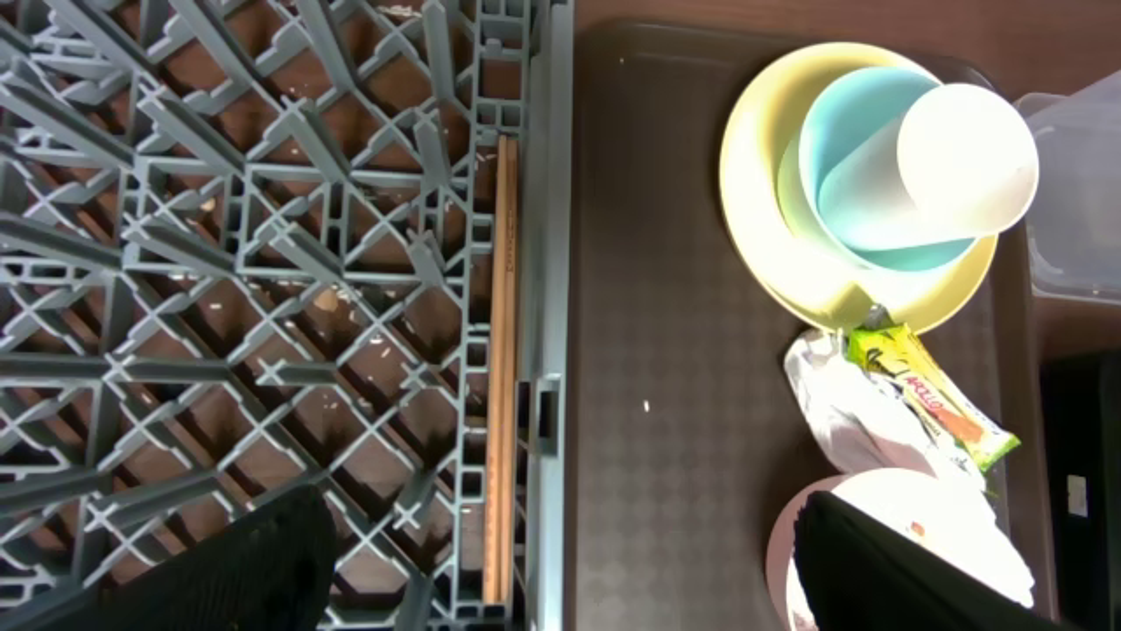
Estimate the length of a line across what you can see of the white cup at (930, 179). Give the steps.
Real size: about 6.6 cm
Edge pixels: (889, 127), (975, 237)
Size in pixels = sqrt((975 - 889)^2 + (237 - 127)^2) = 140 px
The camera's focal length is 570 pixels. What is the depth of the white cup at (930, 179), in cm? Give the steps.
Distance from the camera = focal length * real size / size in pixels = 570 * 6.6 / 140 = 26.9 cm
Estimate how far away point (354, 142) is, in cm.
31.2
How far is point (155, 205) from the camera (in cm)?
28.7
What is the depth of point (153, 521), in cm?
27.5
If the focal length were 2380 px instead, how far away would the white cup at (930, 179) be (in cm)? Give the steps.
Distance from the camera = focal length * real size / size in pixels = 2380 * 6.6 / 140 = 112.2 cm
